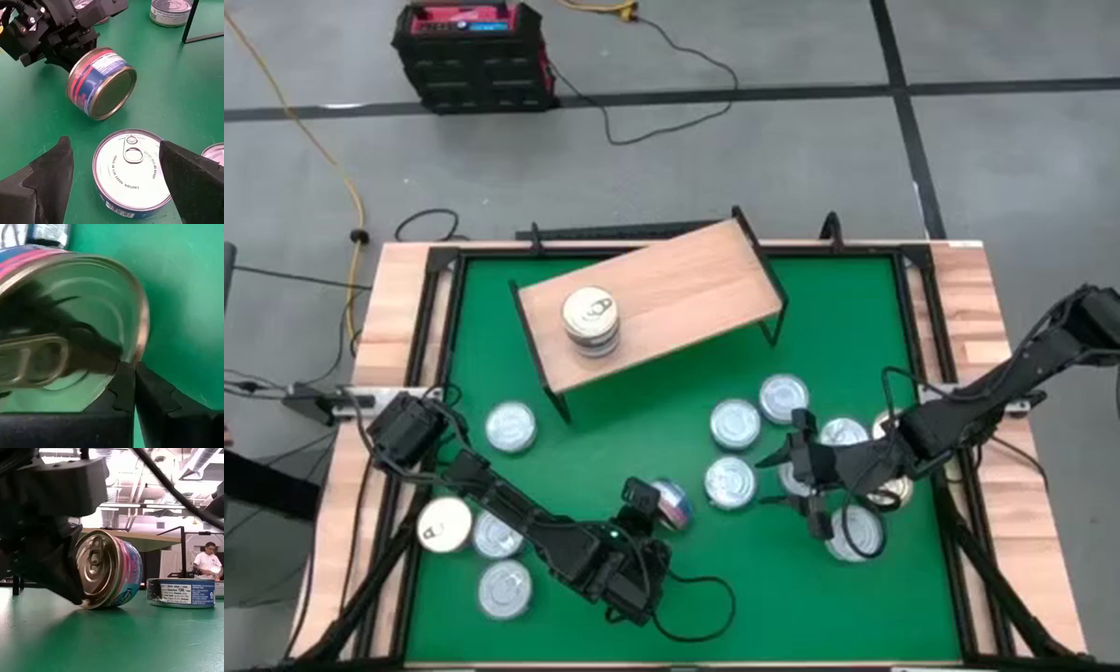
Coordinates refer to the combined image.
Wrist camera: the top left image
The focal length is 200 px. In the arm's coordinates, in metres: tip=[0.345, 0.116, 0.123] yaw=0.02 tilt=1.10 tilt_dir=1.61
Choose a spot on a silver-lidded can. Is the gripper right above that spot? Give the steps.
Silver-lidded can: at (131, 165)
Where the gripper would land: (114, 204)
Error right in the image ≈ 0.019 m
Error up in the image ≈ 0.039 m
Image right, in the arm's axes = (cos(yaw), sin(yaw)) = (cos(0.02), sin(0.02)) = (1.000, 0.020)
Image up, in the arm's axes = (-sin(yaw), cos(yaw)) = (-0.020, 1.000)
Move = error right × image right + error up × image up = 0.019 × (1.000, 0.020) + 0.039 × (-0.020, 1.000) = (0.018, 0.039) m
Goal = tip + move = (0.345, 0.116) + (0.018, 0.039) = (0.363, 0.155) m
Length of the move = √(0.018² + 0.039²) = 0.043 m
Lined up (within 0.02 m)? 0.043 ≥ 0.02, so no
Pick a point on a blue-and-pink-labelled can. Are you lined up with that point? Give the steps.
Blue-and-pink-labelled can: at (100, 84)
Where the gripper would land: (114, 204)
Error right in the image ≈ -0.011 m
Error up in the image ≈ 0.103 m
Image right, in the arm's axes = (cos(yaw), sin(yaw)) = (cos(0.02), sin(0.02)) = (1.000, 0.020)
Image up, in the arm's axes = (-sin(yaw), cos(yaw)) = (-0.020, 1.000)
Move = error right × image right + error up × image up = -0.011 × (1.000, 0.020) + 0.103 × (-0.020, 1.000) = (-0.013, 0.103) m
Goal = tip + move = (0.345, 0.116) + (-0.013, 0.103) = (0.332, 0.219) m
Length of the move = √((-0.013)² + 0.103²) = 0.104 m
Lined up (within 0.02 m)? 0.104 ≥ 0.02, so no
